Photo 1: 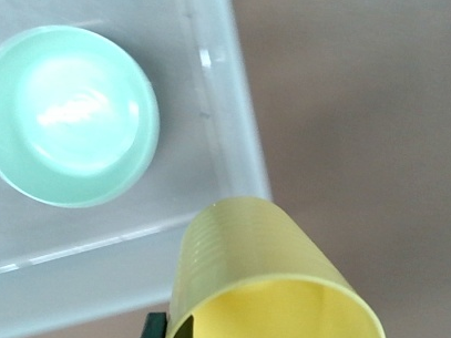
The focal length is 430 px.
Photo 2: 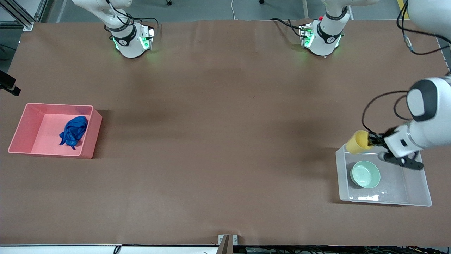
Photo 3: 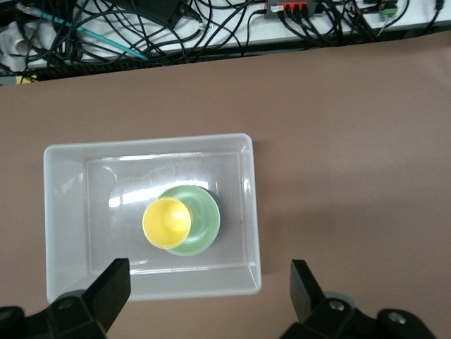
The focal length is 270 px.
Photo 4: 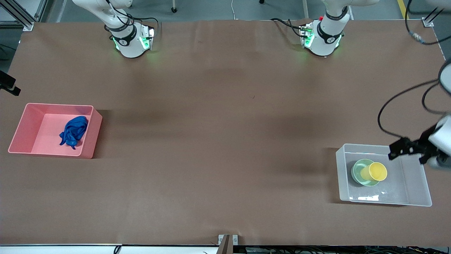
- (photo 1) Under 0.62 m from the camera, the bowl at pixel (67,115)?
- yes
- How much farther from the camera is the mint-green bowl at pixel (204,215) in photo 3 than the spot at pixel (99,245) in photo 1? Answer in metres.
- 0.115 m
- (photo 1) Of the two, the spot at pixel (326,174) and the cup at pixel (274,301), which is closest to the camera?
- the cup at pixel (274,301)
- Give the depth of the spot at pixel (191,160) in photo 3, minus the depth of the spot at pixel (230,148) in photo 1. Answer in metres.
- 0.177 m
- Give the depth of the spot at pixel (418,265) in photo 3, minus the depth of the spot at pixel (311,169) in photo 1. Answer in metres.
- 0.146 m
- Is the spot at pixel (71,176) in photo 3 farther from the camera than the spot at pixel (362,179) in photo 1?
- yes
